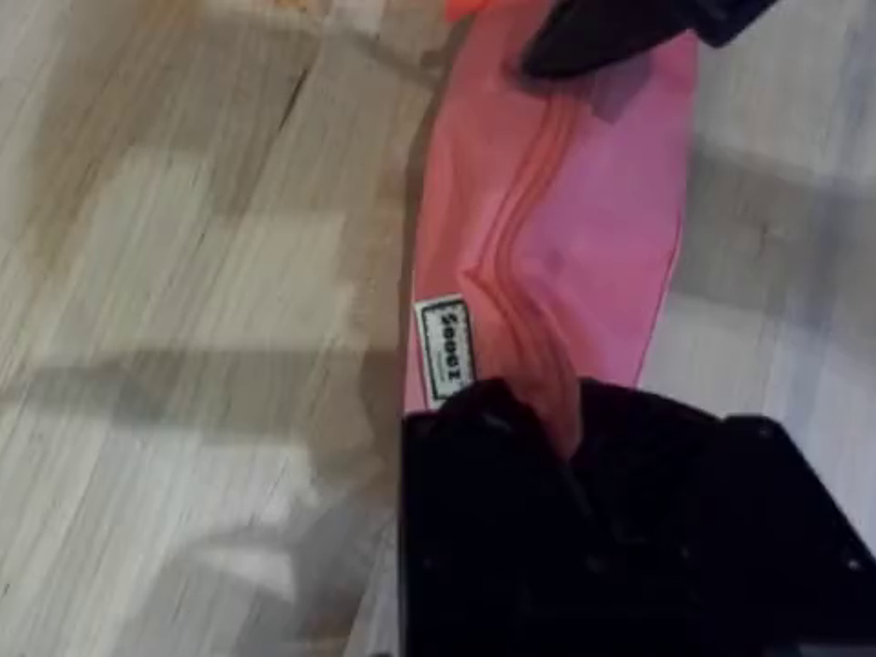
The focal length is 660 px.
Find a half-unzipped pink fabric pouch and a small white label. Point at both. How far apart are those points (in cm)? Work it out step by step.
Half-unzipped pink fabric pouch: at (553, 190), depth ≈ 20.1 cm
Small white label: at (444, 320), depth ≈ 20.9 cm
Offset in the image plane ≈ 5.1 cm
Depth offset = 20.9 - 20.1 = 0.8 cm
Straight-line distance = sqrt(offset in the image plane^2 + depth offset^2) = sqrt(5.1^2 + 0.8^2) = 5.2 cm
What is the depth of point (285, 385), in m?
0.250
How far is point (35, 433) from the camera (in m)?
0.234
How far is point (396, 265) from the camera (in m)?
0.265
